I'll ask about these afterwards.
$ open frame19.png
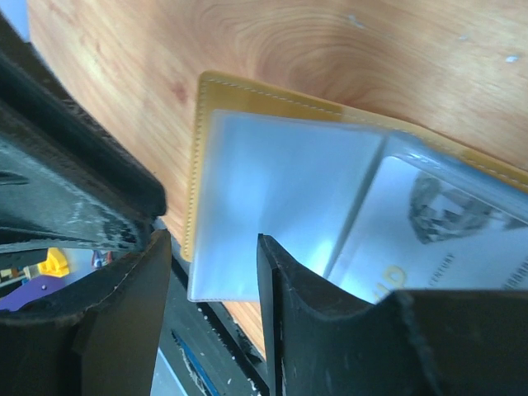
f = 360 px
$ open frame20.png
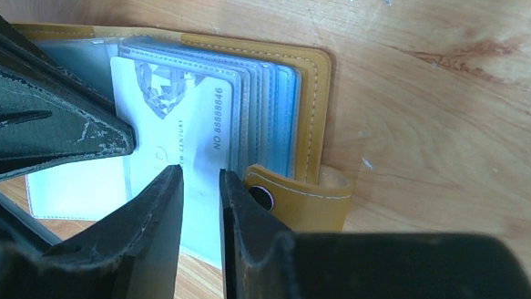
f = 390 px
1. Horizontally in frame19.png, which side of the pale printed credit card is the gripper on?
left
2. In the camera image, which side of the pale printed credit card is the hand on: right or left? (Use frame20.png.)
right
